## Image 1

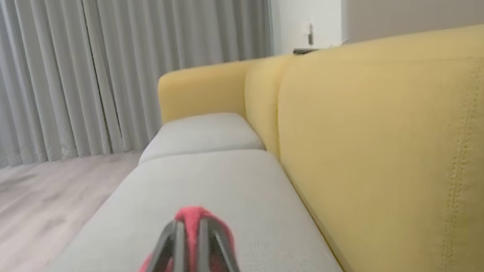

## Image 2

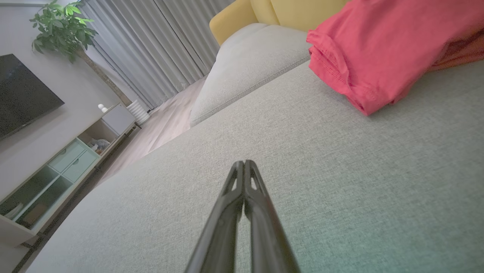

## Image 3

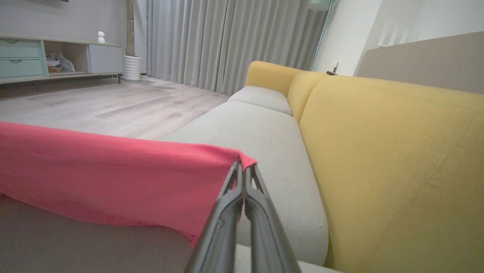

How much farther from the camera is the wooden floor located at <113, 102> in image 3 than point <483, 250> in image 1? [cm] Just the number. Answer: 141.1
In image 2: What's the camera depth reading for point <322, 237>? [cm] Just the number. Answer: 13.4
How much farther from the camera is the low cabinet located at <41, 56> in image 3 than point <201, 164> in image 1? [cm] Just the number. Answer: 25.1
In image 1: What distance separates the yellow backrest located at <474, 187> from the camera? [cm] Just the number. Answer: 43.3
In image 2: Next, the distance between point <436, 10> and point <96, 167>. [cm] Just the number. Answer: 300.6
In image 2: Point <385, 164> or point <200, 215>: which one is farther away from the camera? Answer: point <200, 215>
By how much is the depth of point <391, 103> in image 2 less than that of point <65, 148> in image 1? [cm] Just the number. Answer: 338.7
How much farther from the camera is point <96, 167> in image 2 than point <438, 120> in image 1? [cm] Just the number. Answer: 187.2
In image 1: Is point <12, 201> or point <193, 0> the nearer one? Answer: point <12, 201>
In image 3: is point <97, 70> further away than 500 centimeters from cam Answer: No.
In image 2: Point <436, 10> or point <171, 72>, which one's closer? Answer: point <436, 10>
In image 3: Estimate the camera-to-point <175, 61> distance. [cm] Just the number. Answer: 336.6
